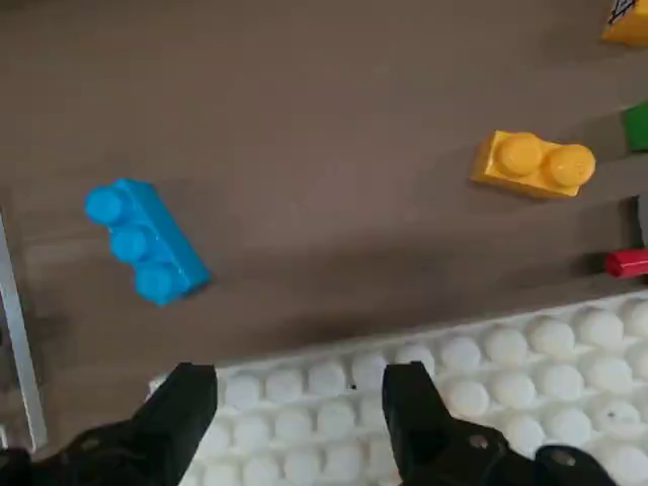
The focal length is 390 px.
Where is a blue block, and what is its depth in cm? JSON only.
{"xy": [147, 241], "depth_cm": 27.1}
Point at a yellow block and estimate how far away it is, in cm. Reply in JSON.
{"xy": [535, 164], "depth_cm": 24.2}
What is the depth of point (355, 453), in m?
0.28
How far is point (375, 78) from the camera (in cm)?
30.2
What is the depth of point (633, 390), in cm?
26.4
